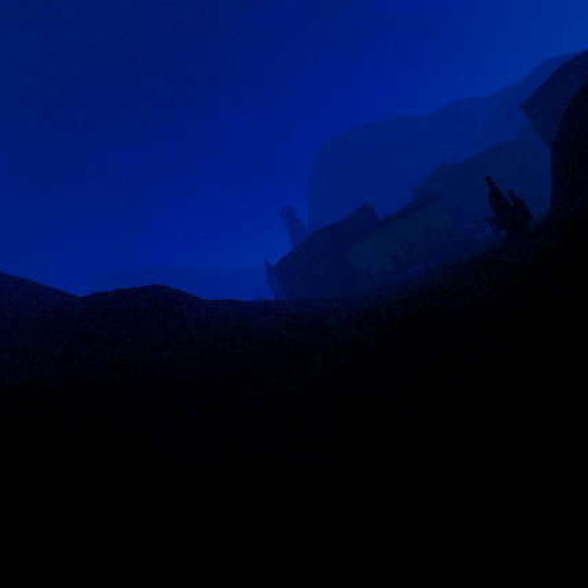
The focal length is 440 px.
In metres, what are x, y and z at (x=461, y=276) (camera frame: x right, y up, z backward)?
(9.16, 1.07, -25.88)

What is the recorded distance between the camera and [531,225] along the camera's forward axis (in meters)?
38.9

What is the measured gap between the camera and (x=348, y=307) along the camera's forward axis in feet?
141

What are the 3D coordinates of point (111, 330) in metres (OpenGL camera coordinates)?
(-10.97, -2.20, -25.96)

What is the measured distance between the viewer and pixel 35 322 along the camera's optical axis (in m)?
28.0

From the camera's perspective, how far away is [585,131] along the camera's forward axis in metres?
21.7

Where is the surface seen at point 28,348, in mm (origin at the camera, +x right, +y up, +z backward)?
(-15086, -3133, -24082)

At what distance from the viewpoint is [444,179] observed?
72.8 m

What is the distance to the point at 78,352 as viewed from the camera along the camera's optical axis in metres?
23.5

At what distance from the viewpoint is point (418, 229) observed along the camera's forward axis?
5718 cm

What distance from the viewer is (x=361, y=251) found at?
6141 centimetres

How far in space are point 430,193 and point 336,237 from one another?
14.0 m

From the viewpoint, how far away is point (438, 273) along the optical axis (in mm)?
37031
